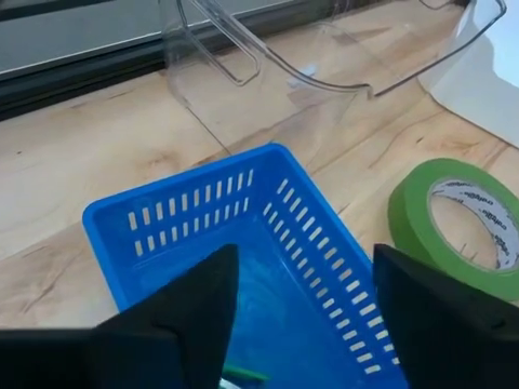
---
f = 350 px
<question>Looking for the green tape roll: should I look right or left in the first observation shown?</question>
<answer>Right.</answer>
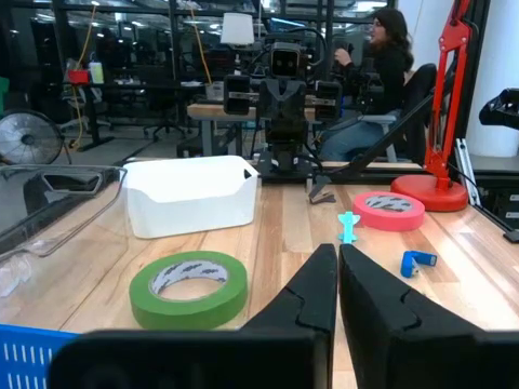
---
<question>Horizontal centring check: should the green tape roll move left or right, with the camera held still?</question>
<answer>Right.</answer>
